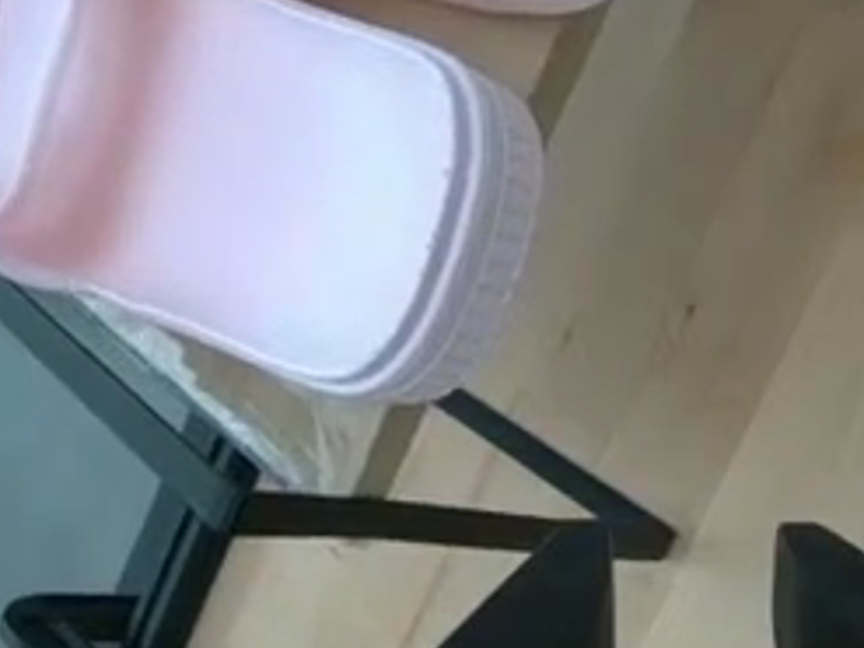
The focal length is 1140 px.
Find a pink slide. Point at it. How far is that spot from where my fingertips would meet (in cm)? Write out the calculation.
Where the fingertips would meet: at (705, 583), depth ≈ 11.0 cm
Pink slide: at (222, 159), depth ≈ 26.8 cm
Forward = object depth - fingertip depth = 26.8 - 11.0 = 15.8 cm
Right of the fingertips ≈ -10.0 cm
Down from the fingertips ≈ -7.3 cm
Total distance = √(forward² + right² + down²) = √(15.8² + (-10.0)² + (-7.3)²) = 20.1 cm
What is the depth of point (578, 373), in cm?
42.2
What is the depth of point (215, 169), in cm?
26.9
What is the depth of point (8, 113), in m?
0.278
